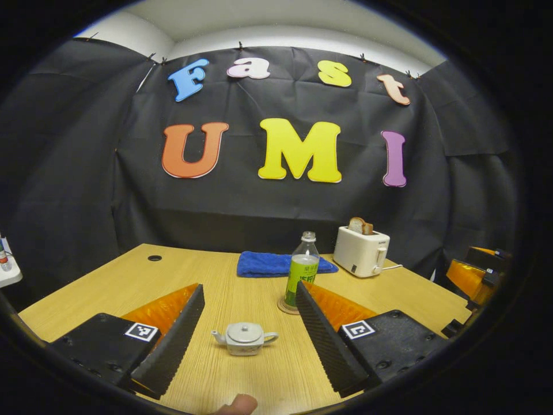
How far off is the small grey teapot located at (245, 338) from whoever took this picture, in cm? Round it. Close to 20 centimetres.
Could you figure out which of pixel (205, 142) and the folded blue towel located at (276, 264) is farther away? I'd go with pixel (205, 142).
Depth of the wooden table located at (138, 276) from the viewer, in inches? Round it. It's 15 inches away.
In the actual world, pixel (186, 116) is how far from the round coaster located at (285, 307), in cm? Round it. They're about 95 centimetres apart.
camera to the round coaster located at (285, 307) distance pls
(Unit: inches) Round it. 15 inches or so.
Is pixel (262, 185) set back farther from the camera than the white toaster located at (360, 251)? yes
